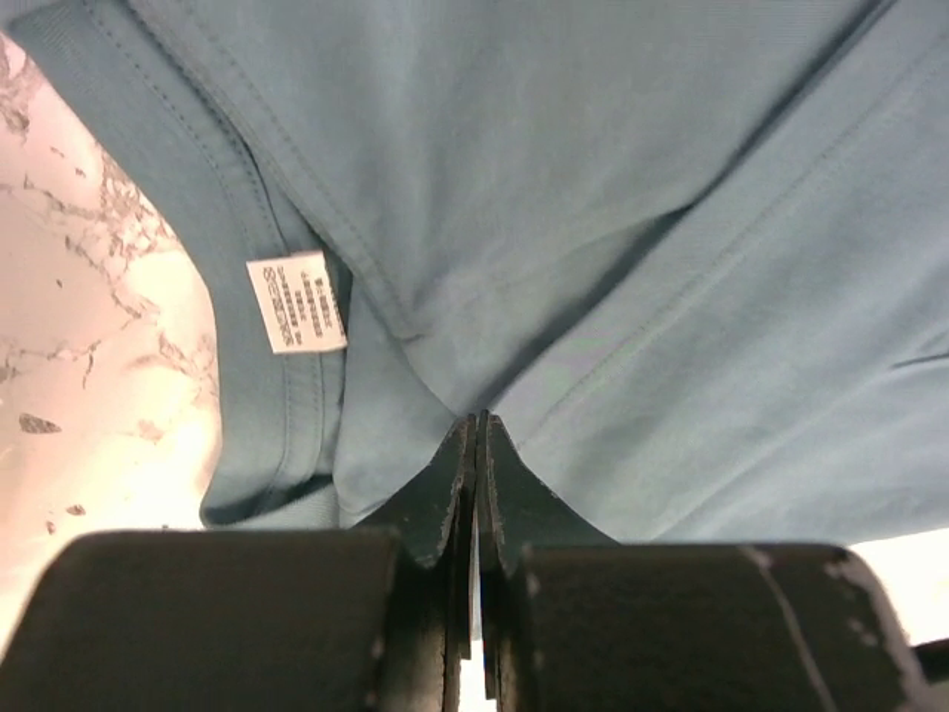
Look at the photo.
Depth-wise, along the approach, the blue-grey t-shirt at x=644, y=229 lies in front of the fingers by 53 millimeters.
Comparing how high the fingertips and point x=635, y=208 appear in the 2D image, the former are lower.
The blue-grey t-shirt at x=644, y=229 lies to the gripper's right.
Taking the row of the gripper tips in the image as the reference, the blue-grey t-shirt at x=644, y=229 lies above it.
